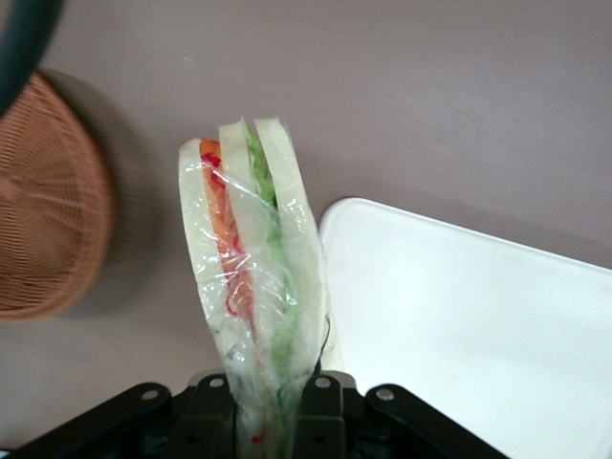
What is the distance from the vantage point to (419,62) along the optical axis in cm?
33.1

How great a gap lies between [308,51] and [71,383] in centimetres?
52.0

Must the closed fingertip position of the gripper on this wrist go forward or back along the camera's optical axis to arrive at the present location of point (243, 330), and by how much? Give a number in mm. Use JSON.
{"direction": "back", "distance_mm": 31}

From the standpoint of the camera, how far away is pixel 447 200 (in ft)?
1.178

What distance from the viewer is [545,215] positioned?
0.347m

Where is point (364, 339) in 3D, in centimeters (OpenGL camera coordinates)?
(6.2, -11.7, -41.0)

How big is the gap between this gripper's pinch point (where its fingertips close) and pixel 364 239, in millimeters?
232

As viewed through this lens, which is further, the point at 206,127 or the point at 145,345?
the point at 145,345

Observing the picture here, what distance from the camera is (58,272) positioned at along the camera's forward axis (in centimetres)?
43.6

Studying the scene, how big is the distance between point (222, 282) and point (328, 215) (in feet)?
0.814

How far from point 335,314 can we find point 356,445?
0.301 metres

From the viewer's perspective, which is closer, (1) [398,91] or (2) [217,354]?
(1) [398,91]

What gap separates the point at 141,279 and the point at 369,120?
12.45 inches

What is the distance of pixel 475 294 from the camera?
0.378 m

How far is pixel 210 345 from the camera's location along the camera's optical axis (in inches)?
17.71

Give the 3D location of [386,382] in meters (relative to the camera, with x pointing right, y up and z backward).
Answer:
(0.089, -0.168, -0.421)

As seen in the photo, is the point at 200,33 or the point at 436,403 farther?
the point at 436,403

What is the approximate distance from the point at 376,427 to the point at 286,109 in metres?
0.314

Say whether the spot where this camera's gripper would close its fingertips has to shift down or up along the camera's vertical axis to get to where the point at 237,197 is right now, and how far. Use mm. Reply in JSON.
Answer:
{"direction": "up", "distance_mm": 67}

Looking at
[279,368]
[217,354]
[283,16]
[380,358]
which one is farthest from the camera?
[217,354]

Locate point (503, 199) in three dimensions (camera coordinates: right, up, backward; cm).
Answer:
(18.5, 3.3, -35.0)

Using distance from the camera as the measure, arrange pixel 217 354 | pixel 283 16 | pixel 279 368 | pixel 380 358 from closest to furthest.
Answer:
pixel 279 368, pixel 283 16, pixel 380 358, pixel 217 354

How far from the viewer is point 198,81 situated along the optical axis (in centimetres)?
36.8

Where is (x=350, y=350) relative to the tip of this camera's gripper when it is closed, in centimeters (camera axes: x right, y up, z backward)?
(5.9, -7.8, -25.2)

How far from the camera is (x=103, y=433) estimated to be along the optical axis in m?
0.093

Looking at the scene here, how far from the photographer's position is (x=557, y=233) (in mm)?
349

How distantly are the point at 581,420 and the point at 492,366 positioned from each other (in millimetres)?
108
